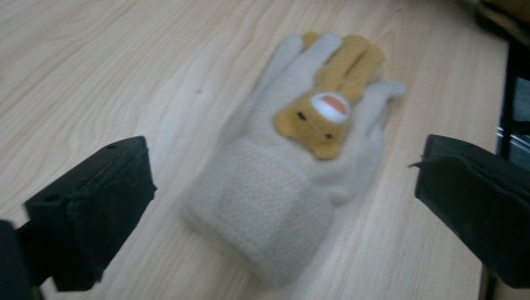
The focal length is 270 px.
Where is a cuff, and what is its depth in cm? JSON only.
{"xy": [275, 206], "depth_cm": 14.1}
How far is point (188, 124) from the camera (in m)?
0.19
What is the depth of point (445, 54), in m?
0.27
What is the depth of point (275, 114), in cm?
15.8
